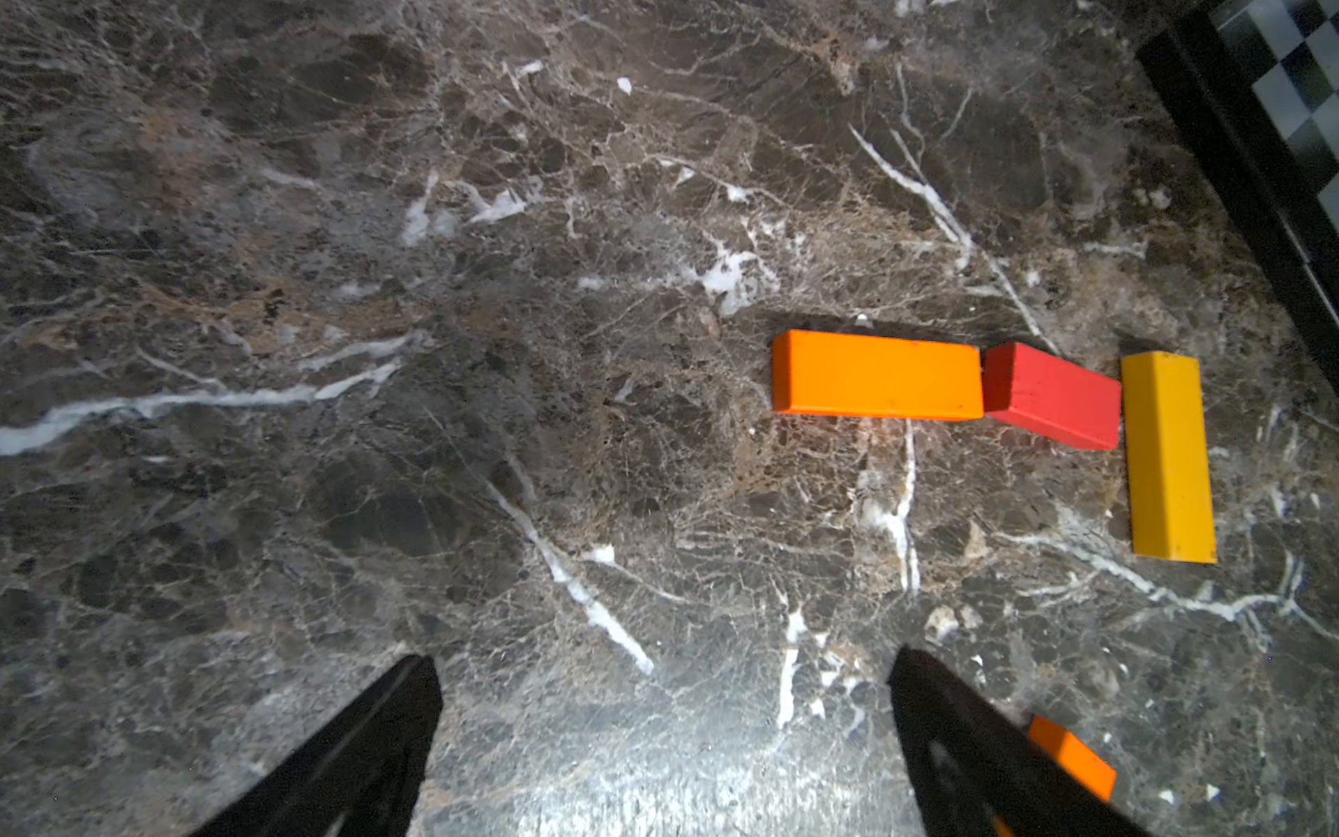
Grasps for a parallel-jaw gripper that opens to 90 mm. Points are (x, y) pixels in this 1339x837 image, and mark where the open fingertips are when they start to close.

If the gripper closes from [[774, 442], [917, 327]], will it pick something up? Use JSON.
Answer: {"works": false, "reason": "slips"}

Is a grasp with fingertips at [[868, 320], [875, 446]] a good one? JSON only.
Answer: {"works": true}

